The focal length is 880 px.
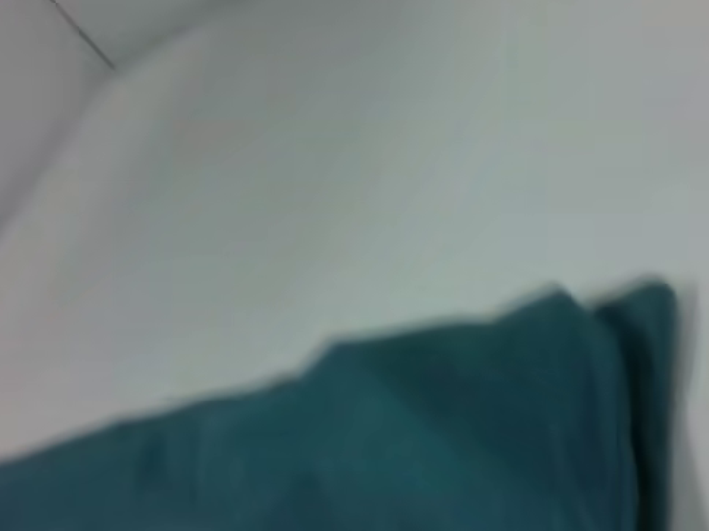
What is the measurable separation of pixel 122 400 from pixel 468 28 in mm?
332

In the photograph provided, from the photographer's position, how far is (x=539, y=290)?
38.6 cm

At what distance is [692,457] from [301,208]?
33.7cm

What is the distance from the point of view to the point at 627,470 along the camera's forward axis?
29.7 cm

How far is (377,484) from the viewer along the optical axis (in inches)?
14.19

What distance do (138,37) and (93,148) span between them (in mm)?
292

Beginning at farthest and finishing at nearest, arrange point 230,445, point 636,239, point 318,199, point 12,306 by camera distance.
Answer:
point 12,306
point 318,199
point 230,445
point 636,239

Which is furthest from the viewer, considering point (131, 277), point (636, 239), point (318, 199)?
point (131, 277)

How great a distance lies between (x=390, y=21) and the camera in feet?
2.291

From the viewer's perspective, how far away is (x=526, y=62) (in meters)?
0.523

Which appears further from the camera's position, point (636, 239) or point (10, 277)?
point (10, 277)

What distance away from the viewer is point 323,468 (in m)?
0.387

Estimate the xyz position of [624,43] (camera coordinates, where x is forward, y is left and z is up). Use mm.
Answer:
(474, -143, 118)

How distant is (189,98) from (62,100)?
15.71 inches

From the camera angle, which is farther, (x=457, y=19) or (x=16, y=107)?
(x=16, y=107)

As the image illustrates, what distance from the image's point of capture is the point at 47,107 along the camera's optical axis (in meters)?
1.191

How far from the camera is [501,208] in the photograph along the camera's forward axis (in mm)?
443

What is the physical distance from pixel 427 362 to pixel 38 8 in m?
1.008

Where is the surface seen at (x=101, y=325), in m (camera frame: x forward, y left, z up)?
(0.652, 0.184, -0.044)

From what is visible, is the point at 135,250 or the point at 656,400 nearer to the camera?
the point at 656,400

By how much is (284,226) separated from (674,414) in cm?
32.2

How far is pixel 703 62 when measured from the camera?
0.425 metres

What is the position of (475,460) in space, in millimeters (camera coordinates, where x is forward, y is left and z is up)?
(334, -46, -74)
